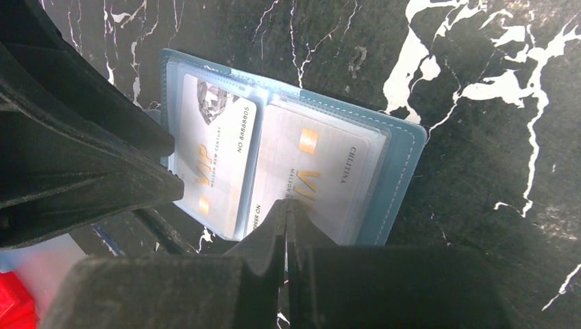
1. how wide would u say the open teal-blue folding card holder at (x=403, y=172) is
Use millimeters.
72 millimeters.
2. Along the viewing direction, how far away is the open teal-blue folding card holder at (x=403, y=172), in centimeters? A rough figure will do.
13 centimeters.
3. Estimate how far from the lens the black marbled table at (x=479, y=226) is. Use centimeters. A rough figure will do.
12 centimeters.
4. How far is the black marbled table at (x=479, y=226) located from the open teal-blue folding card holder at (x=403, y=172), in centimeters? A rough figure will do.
4 centimeters.
